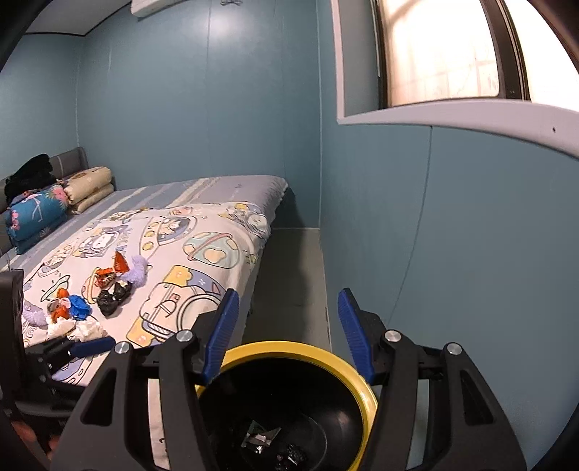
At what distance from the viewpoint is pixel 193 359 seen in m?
0.071

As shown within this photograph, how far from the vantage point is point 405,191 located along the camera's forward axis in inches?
10.11

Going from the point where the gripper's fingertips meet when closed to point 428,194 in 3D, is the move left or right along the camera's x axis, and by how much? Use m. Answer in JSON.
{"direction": "right", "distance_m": 0.143}

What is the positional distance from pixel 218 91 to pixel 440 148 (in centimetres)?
174.0

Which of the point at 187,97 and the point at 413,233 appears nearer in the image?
the point at 413,233

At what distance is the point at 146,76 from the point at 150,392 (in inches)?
87.86

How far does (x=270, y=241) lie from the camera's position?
1712 millimetres

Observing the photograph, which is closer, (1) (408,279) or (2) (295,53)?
(1) (408,279)

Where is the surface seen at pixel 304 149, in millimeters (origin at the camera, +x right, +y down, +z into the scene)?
(109, -643, 1578)

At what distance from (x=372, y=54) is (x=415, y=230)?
0.816 m

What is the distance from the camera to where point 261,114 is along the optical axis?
57.90 inches

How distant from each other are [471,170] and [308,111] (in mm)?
1570

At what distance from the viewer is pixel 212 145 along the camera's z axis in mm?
1597

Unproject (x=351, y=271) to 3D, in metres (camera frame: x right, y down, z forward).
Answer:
(0.173, 0.102, 0.604)

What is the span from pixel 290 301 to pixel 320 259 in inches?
16.96

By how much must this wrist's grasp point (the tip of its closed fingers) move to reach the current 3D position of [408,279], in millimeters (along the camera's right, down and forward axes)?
(146, 18, 116)

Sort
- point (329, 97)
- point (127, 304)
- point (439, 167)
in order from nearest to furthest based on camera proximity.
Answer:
point (439, 167), point (127, 304), point (329, 97)

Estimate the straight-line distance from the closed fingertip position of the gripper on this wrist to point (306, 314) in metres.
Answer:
0.988

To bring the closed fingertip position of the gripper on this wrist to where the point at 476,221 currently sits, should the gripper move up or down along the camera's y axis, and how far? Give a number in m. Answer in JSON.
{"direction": "up", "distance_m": 0.047}

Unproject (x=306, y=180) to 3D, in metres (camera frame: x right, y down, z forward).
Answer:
(0.130, -0.428, 1.689)

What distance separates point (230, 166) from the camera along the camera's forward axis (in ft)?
5.488

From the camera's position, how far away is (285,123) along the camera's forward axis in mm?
1495

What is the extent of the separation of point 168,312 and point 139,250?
0.366m

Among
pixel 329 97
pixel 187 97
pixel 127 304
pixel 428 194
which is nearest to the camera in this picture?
pixel 428 194

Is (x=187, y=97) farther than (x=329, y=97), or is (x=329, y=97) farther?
(x=187, y=97)

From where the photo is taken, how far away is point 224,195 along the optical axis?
122.3 cm

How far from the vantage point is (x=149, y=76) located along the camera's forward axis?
1.284 meters
